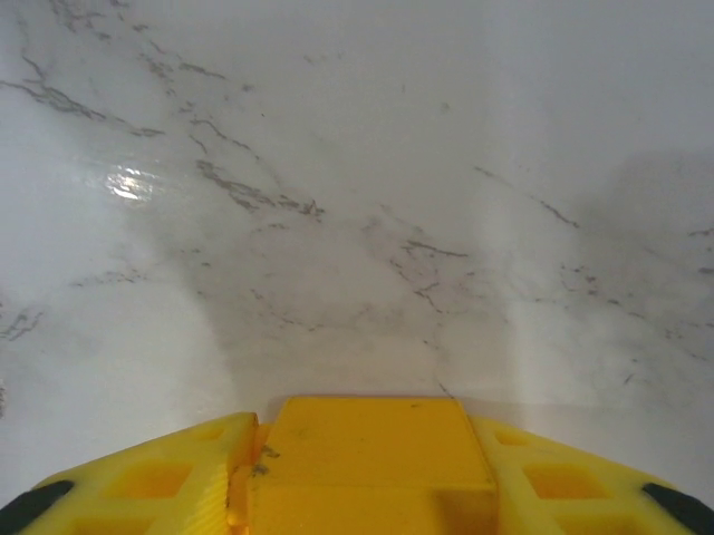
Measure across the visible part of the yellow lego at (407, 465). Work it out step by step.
Physical size ≈ 3.9 cm
Endpoints: (257, 465), (489, 465)
Size in the image = 489 − 257 = 232 px
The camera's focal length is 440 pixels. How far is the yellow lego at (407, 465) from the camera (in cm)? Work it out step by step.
Distance from the camera = focal length × physical size ÷ size in the image = 440 × 3.9 ÷ 232 = 7.4 cm
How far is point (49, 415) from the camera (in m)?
0.105
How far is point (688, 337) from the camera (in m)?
0.094
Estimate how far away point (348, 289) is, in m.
0.097
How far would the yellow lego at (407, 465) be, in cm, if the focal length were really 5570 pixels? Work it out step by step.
Distance from the camera = focal length × physical size ÷ size in the image = 5570 × 3.9 ÷ 232 = 93.6 cm
